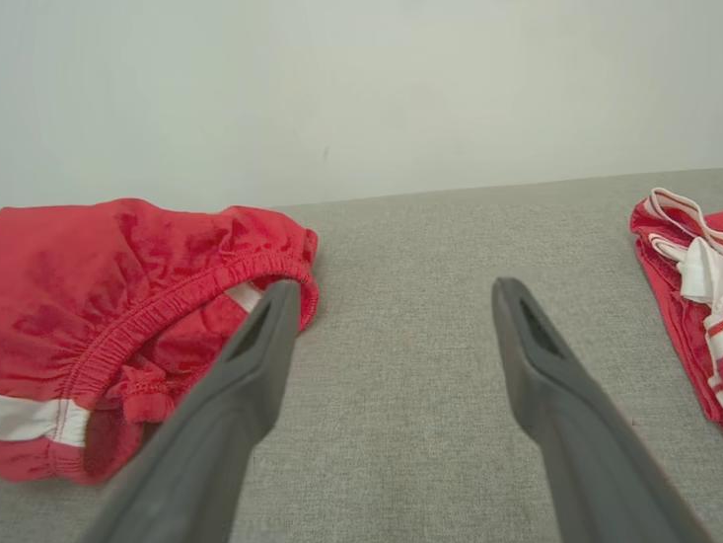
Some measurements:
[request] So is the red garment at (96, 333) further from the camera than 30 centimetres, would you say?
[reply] no
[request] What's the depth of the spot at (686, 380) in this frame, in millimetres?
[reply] The camera is 227 millimetres from the spot at (686, 380).
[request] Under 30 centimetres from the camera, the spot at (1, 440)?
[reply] yes
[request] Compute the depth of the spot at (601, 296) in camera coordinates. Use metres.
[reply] Around 0.288 metres.
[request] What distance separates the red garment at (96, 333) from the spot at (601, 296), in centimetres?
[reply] Just about 28.2 centimetres.
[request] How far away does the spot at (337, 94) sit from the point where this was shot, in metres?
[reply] The depth is 0.629 metres.
